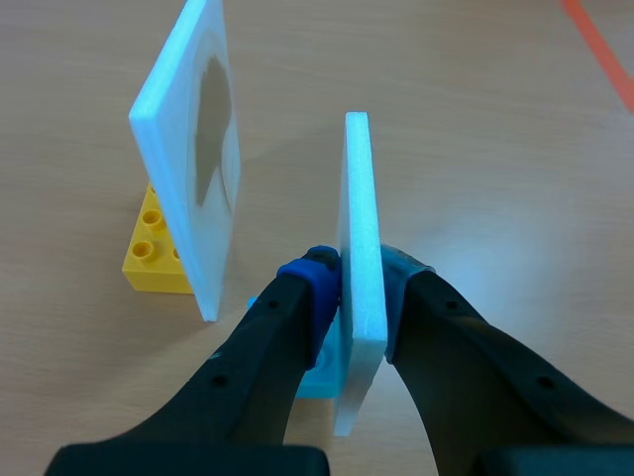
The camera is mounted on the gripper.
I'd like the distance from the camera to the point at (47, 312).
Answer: ~6.3 inches
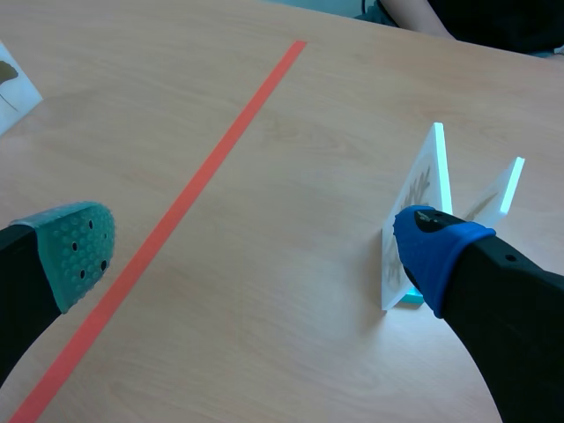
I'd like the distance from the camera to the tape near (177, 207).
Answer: ~15.3 inches
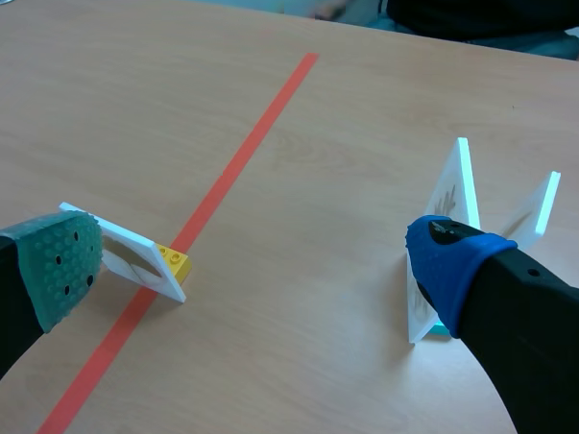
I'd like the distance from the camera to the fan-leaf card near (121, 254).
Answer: ~12.4 inches
